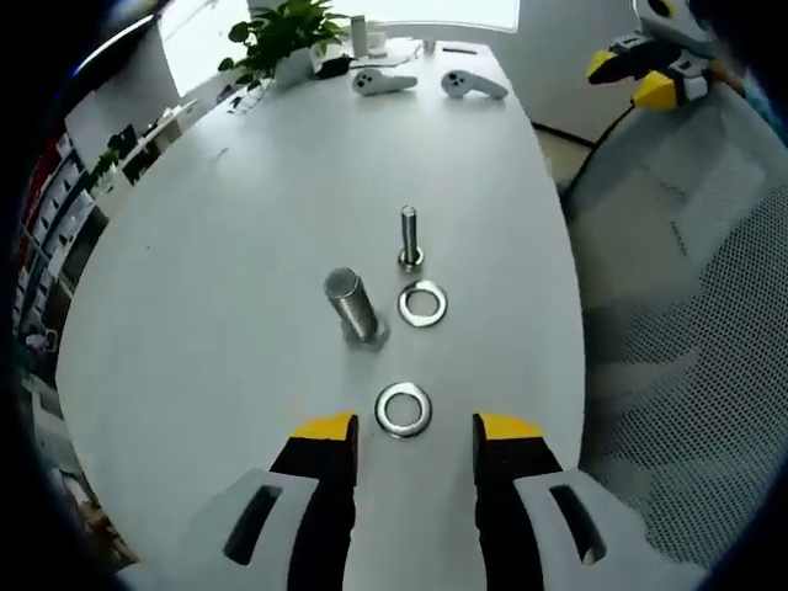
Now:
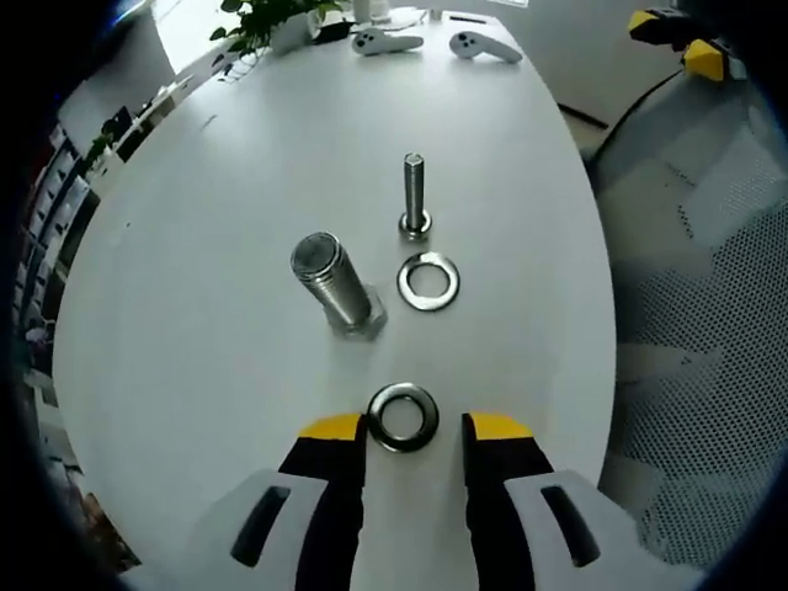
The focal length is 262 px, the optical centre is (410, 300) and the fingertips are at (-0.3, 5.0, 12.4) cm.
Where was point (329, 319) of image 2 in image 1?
[344, 332]
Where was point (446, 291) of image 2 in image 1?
[436, 311]
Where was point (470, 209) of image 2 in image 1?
[457, 243]
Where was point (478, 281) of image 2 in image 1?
[465, 303]
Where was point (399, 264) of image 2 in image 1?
[399, 290]
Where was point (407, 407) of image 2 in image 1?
[407, 402]
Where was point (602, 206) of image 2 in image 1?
[574, 234]
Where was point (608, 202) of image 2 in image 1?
[580, 229]
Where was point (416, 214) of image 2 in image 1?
[412, 251]
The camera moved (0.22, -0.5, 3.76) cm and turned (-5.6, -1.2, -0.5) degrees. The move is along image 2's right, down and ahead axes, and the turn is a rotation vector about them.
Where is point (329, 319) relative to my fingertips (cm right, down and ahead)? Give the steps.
In image 1: (344, 332)
Lens distortion: small
Corrected for the turn = (344, 332) rotated by (5.6, 1.2, 0.5) degrees = (350, 306)
Shift in x = 350 - 329 = 21 px
Pixels from centre = 350 - 410 = -60 px
Depth = (focal length * move right - pixels from centre * move ahead) / shift = (262 * 0.22 - (-60) * 3.76) / 21 = (57.64 - (-225.6)) / 21 = 283.24 / 21 = 13.5 cm
Right of the camera = (x - centre x) * depth / focal length = (329 - 410) * 13.5 / 262 = -4.2 cm
Down from the camera = (y - centre y) * depth / focal length = (319 - 300) * 13.5 / 262 = 1.0 cm
From the fingertips = (right, down, depth) - fingertips = (-4.2, 1.0, 13.5) - (-0.3, 5.0, 12.4) = (-3.9, -4.0, 1.1) cm
Between the fingers? no
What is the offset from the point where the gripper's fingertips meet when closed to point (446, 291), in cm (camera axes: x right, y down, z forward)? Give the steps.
In image 1: (436, 311)
Lens distortion: small
Corrected for the turn = (436, 311) rotated by (5.6, 1.2, 0.5) degrees = (442, 286)
Shift in y = 286 - 291 = -5 px, too small to triangulate
Depth by eye: about 14.8 cm
Right of the camera = (x - centre x) * depth / focal length = (446 - 410) * 14.8 / 262 = 2.0 cm
Down from the camera = (y - centre y) * depth / focal length = (291 - 300) * 14.8 / 262 = -0.5 cm
From the fingertips = (right, down, depth) - fingertips = (2.0, -0.5, 14.8) - (-0.3, 5.0, 12.4) = (2.3, -5.5, 2.4) cm
Between the fingers? no
